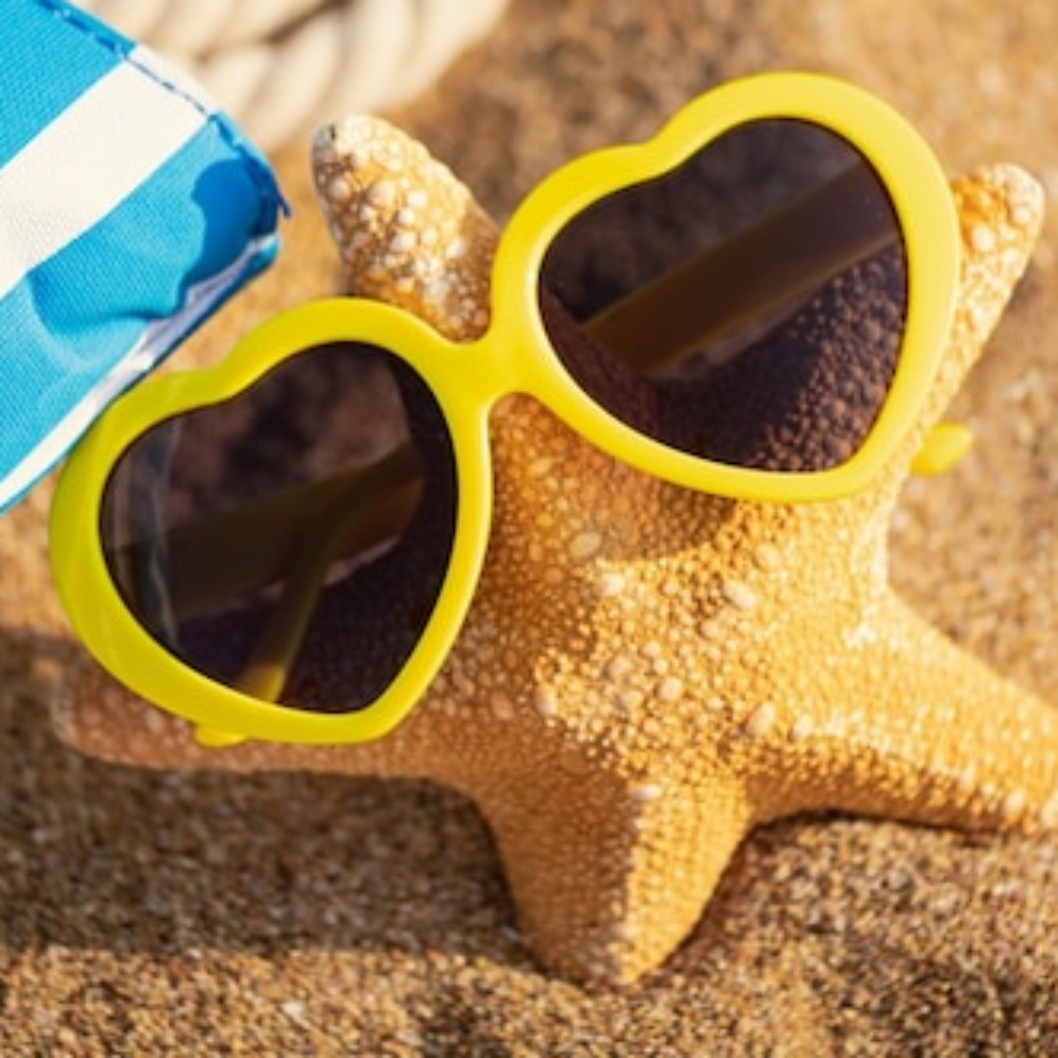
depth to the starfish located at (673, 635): 16 inches.
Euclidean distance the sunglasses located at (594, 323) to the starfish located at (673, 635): 2 inches.
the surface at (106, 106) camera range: 16 inches.
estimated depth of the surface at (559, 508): 16 inches.
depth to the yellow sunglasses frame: 16 inches.
